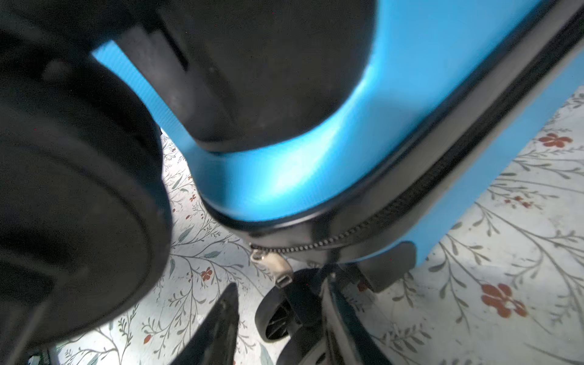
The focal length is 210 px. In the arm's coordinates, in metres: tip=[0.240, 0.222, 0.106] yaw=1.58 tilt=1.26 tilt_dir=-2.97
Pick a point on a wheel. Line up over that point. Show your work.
Wheel: at (305, 350)
Where the gripper would land: (306, 311)
Error right in the image ~ -0.004 m
Error up in the image ~ -0.016 m
Image right, in the arm's axes = (cos(yaw), sin(yaw)) = (cos(1.58), sin(1.58)) = (-0.009, 1.000)
Image up, in the arm's axes = (-sin(yaw), cos(yaw)) = (-1.000, -0.009)
Move = error right * image right + error up * image up = -0.004 * (-0.009, 1.000) + (-0.016) * (-1.000, -0.009) = (0.016, -0.004) m
New position = tip + move = (0.240, 0.222) + (0.016, -0.004) = (0.256, 0.218) m
Length of the move = sqrt(0.016**2 + (-0.004)**2) = 0.016 m
Lined up to begin with (within 0.02 m)? 0.016 < 0.02, so yes
